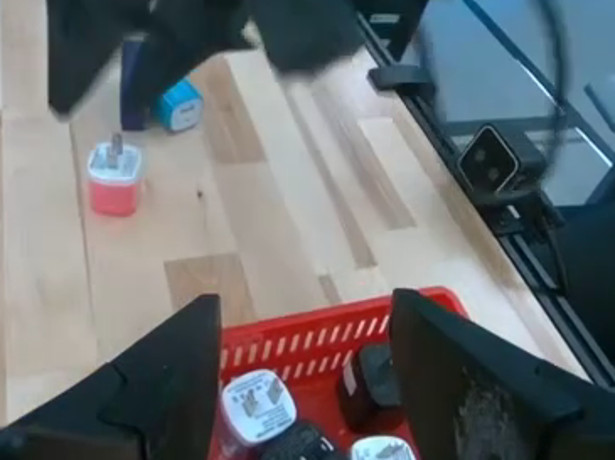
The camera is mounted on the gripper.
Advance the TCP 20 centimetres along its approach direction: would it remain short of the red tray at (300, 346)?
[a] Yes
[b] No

b

